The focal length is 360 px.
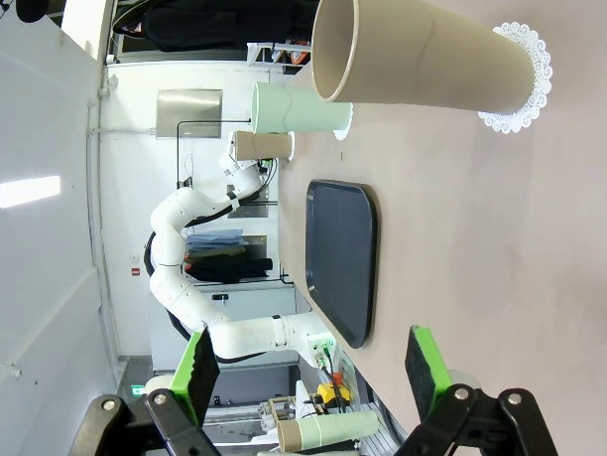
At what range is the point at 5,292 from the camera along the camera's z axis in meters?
1.841

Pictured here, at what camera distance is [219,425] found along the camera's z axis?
10.986ft

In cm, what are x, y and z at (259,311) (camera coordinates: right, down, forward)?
(-57.3, 107.6, 455.5)

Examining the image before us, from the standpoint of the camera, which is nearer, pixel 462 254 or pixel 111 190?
pixel 462 254

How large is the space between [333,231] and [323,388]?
0.584 meters

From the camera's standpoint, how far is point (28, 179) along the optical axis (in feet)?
7.182

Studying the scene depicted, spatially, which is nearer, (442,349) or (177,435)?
(177,435)

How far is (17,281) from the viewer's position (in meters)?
2.022

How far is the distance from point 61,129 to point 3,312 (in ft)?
5.791

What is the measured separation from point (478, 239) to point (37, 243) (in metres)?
3.115

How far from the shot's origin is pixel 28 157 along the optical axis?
2173mm

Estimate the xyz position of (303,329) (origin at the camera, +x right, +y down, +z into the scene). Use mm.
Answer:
(-2, 305, 1060)

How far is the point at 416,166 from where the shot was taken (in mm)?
401

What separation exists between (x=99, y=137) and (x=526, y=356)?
4.488m

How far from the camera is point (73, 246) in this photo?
3.116m

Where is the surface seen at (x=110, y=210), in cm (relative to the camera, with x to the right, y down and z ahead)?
(-231.1, -22.5, 389.6)

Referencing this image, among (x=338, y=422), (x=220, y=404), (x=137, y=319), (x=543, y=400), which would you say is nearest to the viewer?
(x=543, y=400)

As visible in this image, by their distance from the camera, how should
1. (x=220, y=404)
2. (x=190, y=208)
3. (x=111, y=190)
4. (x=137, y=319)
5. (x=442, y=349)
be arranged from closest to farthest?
1. (x=442, y=349)
2. (x=190, y=208)
3. (x=111, y=190)
4. (x=137, y=319)
5. (x=220, y=404)

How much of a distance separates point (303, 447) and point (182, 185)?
3782 millimetres

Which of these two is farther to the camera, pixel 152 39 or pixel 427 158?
pixel 152 39

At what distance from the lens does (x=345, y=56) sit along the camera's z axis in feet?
0.802

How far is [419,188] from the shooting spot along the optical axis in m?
0.396

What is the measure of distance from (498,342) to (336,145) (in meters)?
0.473
